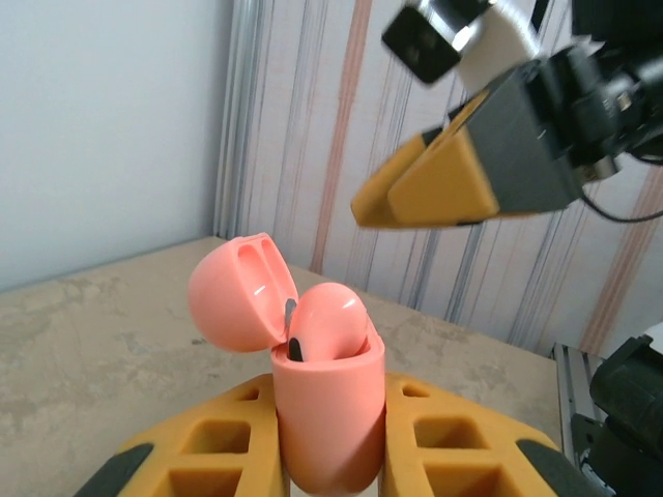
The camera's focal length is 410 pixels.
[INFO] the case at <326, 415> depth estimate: 67mm.
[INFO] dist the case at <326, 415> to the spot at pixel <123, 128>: 796mm.
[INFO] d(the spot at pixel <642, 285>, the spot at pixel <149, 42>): 920mm.
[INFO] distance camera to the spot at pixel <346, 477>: 59mm.
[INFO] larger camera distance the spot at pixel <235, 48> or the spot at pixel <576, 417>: The spot at pixel <235, 48>.
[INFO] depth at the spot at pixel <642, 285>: 620mm.
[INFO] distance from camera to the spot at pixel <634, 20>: 201mm.
